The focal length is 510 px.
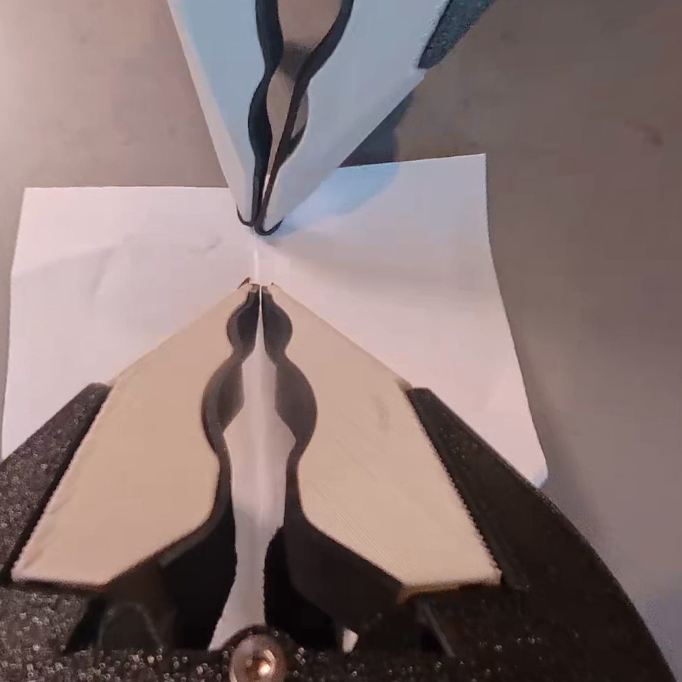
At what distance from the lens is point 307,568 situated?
7.3 centimetres

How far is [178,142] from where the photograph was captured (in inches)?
6.38

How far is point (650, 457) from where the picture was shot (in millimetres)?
176

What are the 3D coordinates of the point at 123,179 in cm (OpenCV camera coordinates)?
(-7.2, -5.3, 15.7)

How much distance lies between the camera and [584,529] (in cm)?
16.8

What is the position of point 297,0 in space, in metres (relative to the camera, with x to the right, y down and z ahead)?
(-0.018, -0.119, 0.178)

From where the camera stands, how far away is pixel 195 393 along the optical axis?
92mm

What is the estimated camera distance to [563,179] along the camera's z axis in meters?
0.18

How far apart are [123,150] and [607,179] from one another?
163 mm

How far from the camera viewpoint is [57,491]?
70 millimetres

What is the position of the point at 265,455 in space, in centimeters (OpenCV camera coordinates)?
(-2.5, 3.5, 15.3)

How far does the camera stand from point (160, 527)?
0.07m

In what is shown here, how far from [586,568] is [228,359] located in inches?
2.68

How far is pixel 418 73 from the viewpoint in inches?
4.72

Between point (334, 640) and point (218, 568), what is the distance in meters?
0.10
